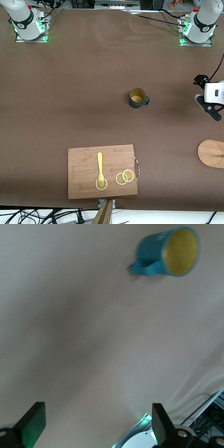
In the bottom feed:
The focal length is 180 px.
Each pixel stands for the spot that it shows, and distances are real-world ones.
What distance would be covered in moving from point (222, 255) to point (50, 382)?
1.751 ft

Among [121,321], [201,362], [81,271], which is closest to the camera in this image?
[81,271]

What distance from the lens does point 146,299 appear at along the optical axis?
1.397ft

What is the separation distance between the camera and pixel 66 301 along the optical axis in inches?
13.92

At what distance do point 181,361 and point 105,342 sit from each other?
272 mm

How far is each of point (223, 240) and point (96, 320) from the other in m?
0.384

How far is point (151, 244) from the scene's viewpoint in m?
0.334

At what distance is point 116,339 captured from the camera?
431mm

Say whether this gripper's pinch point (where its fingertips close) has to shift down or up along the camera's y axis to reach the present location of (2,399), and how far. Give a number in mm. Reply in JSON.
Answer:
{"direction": "down", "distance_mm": 68}

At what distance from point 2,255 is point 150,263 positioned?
25.5 cm

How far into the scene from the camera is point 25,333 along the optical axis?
0.344 metres

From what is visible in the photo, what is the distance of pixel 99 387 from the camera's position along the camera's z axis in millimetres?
459

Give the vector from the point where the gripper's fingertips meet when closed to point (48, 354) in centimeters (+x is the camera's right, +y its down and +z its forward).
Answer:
(-12.1, -2.6, 21.3)

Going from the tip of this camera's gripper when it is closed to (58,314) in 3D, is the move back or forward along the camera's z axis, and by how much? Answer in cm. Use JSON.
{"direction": "forward", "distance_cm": 19.3}

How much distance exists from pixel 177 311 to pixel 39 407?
16.76 inches

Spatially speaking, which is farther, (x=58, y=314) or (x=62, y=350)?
(x=62, y=350)

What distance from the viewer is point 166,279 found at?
43.0 centimetres

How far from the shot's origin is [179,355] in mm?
541

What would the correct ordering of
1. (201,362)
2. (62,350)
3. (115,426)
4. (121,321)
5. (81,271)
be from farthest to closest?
(201,362) → (115,426) → (121,321) → (62,350) → (81,271)

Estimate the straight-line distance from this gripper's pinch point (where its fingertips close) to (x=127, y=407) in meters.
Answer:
0.395

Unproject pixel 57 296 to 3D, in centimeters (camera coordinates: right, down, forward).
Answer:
(-10.5, -7.5, 34.4)

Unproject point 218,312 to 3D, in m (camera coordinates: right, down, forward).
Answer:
(0.320, -0.071, 0.544)

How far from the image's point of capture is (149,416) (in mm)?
584

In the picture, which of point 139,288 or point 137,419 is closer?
point 139,288

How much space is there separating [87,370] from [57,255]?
0.826ft

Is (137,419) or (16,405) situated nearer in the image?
(16,405)

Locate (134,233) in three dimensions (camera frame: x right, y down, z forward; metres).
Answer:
(0.044, -0.205, 0.363)
